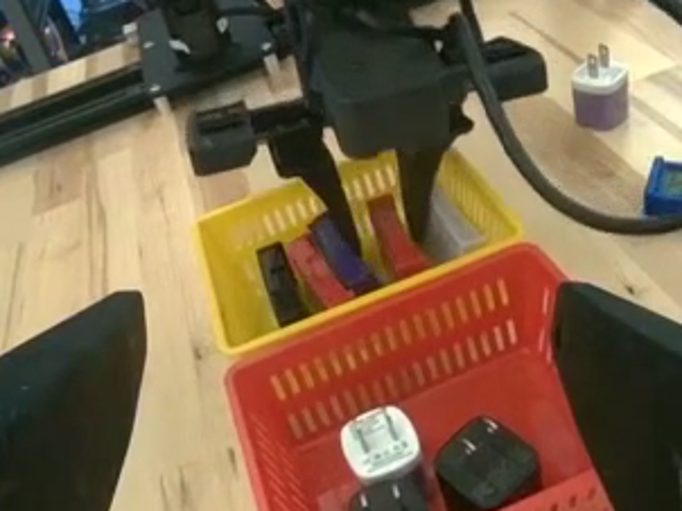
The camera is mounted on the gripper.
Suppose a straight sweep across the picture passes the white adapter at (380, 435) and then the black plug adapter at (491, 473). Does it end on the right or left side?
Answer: Right
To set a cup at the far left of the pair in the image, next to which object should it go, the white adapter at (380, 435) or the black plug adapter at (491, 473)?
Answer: The white adapter
